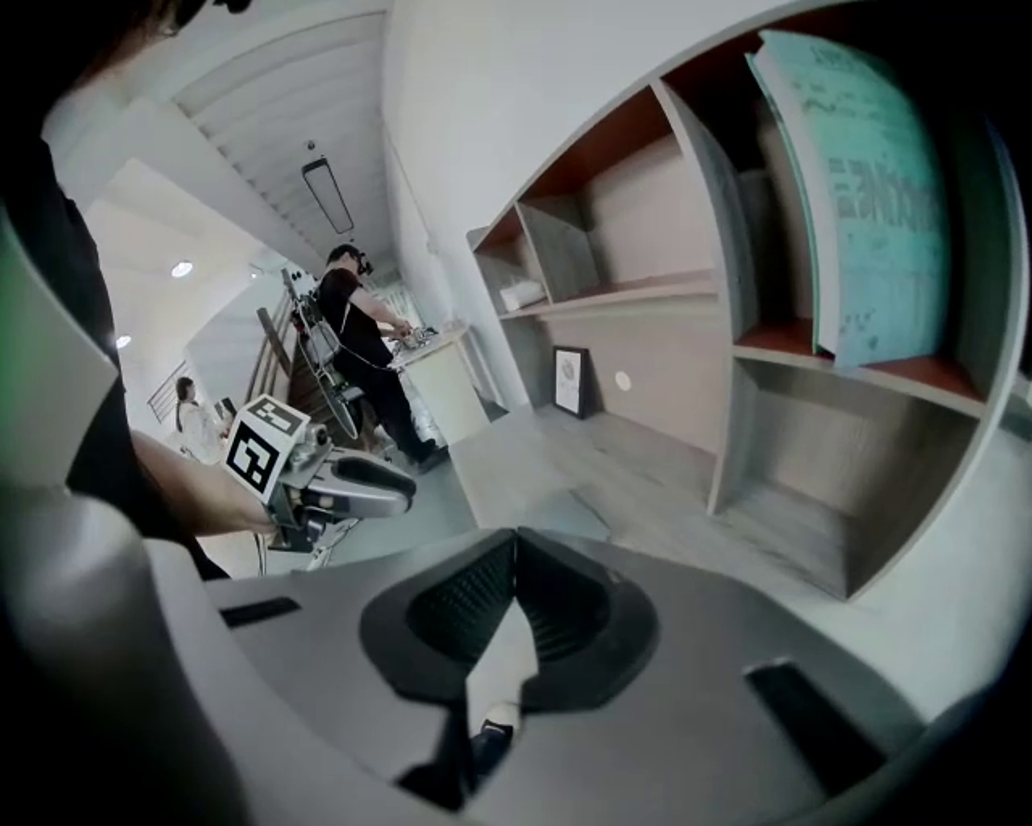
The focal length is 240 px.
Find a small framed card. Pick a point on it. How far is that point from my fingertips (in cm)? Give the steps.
Where the fingertips would meet: at (501, 526), depth ≈ 10.7 cm
Small framed card: at (571, 365), depth ≈ 69.2 cm
Forward = object depth - fingertip depth = 69.2 - 10.7 = 58.5 cm
Right of the fingertips ≈ 16.8 cm
Down from the fingertips ≈ -18.9 cm
Straight-line distance = √(forward² + right² + down²) = √(58.5² + 16.8² + (-18.9)²) = 63.7 cm
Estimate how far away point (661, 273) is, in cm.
34.0
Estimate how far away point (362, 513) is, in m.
0.204
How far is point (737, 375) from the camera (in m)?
0.212
